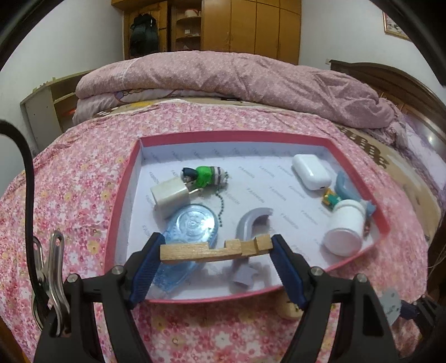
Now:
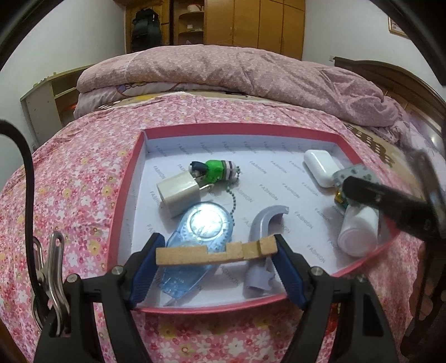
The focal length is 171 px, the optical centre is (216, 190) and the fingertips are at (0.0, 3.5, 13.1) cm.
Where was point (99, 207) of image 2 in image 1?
[98, 210]
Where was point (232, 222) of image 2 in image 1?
[219, 223]
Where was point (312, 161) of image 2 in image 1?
[300, 165]
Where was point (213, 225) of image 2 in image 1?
[200, 225]
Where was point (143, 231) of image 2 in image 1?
[139, 231]
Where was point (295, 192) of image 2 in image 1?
[282, 195]
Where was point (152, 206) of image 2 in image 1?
[147, 209]
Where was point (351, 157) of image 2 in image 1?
[342, 161]
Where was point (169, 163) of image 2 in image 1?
[163, 169]
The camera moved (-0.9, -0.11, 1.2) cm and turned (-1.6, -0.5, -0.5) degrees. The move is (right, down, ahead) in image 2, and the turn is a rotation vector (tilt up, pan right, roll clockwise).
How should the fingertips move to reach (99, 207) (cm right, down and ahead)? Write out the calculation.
In image 1: (98, 210)
Lens distortion: too large to triangulate
Depth by eye ≈ 13.5 cm
Right of the camera ≈ -11.2 cm
Down from the camera ≈ 1.6 cm
From the fingertips = (right, down, depth) - fingertips = (-11.2, 1.6, 13.5) - (0.0, 3.5, 13.1) = (-11.2, -1.9, 0.4) cm
Between the fingers? no
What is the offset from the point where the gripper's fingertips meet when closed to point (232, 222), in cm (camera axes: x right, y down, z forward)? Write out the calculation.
In image 1: (219, 223)
Lens distortion: small
With the camera's turn undone = (219, 223) rotated by (1.6, 0.5, 0.5) degrees = (220, 218)
Shift in x = 220 - 232 = -12 px
Pixels from centre = 220 - 216 = 4 px
Depth = (focal length × move right - pixels from centre × move ahead) / shift = (171 × (-0.9) - 4 × 1.2) / (-12) = (-153.9 - 4.8) / (-12) = -158.7 / (-12) = 13.2 cm
Right of the camera = (x - centre x) × depth / focal length = (232 - 216) × 13.2 / 171 = 1.2 cm
Down from the camera = (y - centre y) × depth / focal length = (222 - 190) × 13.2 / 171 = 2.5 cm
From the fingertips = (right, down, depth) - fingertips = (1.2, 2.5, 13.2) - (0.0, 3.5, 13.1) = (1.2, -1.0, 0.1) cm
Between the fingers? yes
